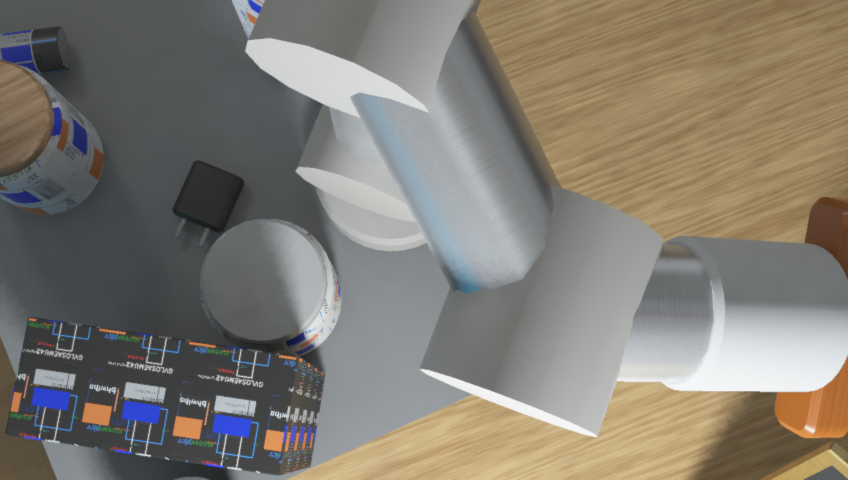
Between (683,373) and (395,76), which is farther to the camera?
(683,373)

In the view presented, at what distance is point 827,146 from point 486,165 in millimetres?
489

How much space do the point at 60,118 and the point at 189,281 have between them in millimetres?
160

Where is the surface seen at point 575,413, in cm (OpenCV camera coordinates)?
(6.4, 7.3, 50.8)

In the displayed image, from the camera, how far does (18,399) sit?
66.9 centimetres

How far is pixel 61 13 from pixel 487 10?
326mm

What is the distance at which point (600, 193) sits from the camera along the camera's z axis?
895 millimetres

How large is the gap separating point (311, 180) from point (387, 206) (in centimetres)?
5.2

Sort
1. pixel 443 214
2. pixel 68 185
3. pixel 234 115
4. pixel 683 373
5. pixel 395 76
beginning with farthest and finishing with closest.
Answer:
pixel 234 115 → pixel 68 185 → pixel 683 373 → pixel 443 214 → pixel 395 76

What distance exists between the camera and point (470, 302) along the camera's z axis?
0.52 metres

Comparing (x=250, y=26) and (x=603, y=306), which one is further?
(x=250, y=26)

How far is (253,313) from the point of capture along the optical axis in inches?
30.26

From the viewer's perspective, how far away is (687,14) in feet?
3.01

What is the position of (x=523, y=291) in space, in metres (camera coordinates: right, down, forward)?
(0.042, 0.022, 0.509)

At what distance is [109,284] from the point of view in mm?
882

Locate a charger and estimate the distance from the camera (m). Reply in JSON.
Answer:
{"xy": [207, 198], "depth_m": 0.875}

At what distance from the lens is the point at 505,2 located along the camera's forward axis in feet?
3.02

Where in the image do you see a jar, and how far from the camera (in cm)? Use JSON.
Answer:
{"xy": [270, 288], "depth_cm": 77.1}

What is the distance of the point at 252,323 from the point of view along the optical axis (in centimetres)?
76.8
